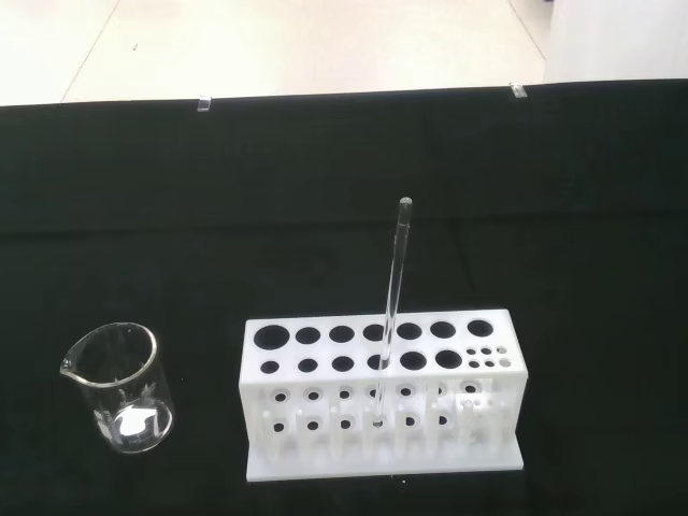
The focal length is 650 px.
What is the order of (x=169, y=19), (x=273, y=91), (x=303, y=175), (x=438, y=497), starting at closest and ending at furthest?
(x=438, y=497) < (x=303, y=175) < (x=273, y=91) < (x=169, y=19)

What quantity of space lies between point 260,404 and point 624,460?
0.31 meters

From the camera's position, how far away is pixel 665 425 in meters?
0.58

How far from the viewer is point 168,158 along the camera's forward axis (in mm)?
936

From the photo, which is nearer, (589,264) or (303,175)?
(589,264)

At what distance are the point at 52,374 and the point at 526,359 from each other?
18.09 inches

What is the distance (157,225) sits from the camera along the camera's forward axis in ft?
2.68

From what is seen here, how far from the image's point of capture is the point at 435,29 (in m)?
3.18

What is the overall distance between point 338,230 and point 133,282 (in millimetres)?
245

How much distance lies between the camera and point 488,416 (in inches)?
22.14

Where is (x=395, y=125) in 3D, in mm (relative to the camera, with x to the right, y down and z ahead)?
(73, -204, 1000)

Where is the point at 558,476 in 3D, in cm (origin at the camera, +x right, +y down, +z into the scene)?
(17.5, 18.1, 54.7)

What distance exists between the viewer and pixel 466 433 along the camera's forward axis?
0.54 meters

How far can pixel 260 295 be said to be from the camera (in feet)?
2.36

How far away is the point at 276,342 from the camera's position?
1.848 feet

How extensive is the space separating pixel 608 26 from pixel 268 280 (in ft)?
3.67

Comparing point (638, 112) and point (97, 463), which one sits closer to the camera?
point (97, 463)

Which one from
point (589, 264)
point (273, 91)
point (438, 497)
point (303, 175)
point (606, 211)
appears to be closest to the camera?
point (438, 497)

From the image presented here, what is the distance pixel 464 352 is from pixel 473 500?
0.391ft

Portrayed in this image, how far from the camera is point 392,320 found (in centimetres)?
49.5

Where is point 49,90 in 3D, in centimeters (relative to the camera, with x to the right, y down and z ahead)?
(-124.3, -70.4, 277.7)

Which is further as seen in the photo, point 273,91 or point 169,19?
point 169,19

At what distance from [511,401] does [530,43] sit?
2.82 metres
